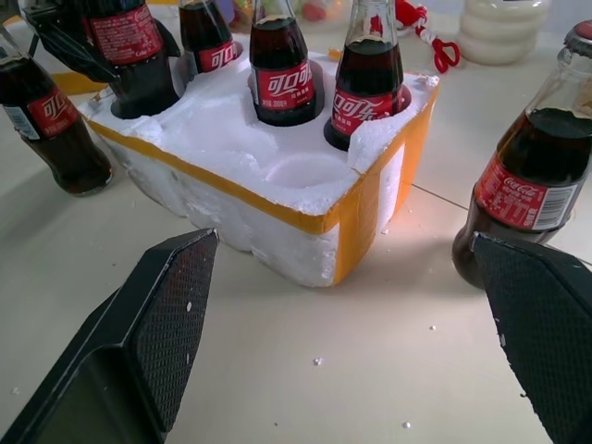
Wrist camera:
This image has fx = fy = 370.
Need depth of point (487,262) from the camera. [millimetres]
95 millimetres.

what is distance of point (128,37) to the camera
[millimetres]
268 millimetres.

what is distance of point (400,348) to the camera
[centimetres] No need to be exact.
24 centimetres.

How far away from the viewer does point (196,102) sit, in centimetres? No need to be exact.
30 centimetres.

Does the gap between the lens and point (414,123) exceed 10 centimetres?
Yes.

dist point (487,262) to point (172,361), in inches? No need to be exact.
3 inches.

